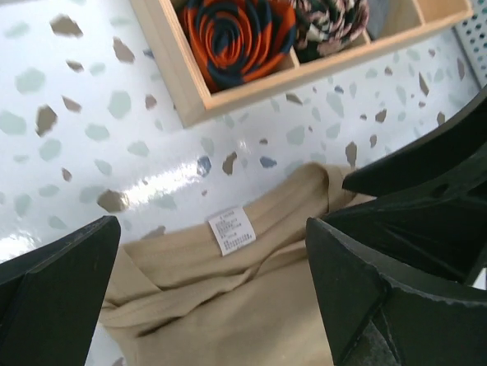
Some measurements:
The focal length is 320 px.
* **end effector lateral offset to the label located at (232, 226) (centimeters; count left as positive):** -1.1
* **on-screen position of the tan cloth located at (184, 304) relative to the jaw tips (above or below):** below
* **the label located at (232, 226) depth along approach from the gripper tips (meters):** 0.054
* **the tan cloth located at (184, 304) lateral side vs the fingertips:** left
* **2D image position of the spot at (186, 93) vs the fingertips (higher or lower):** higher
